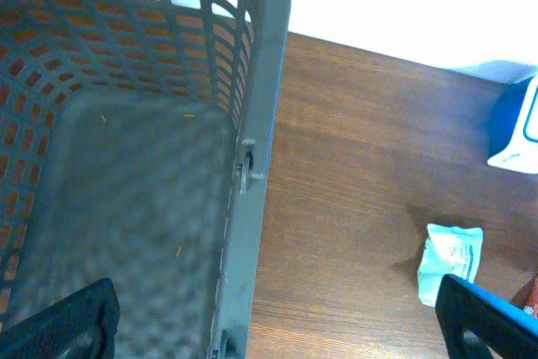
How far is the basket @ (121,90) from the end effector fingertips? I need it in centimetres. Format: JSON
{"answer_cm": 43.3}

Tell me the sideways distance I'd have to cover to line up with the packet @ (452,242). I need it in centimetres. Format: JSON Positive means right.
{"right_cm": 23.5}

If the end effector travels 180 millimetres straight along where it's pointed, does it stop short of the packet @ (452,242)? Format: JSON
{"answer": true}

